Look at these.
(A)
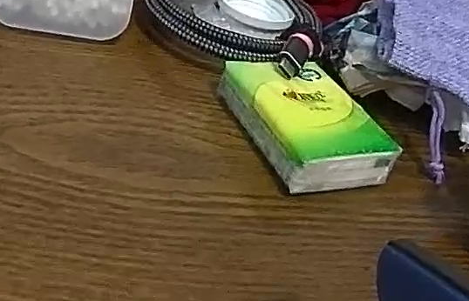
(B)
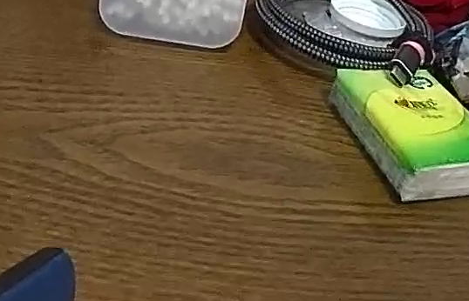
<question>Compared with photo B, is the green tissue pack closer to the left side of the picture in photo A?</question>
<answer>yes</answer>
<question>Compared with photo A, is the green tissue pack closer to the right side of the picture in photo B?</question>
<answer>yes</answer>
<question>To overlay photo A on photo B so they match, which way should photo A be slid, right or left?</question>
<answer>right</answer>
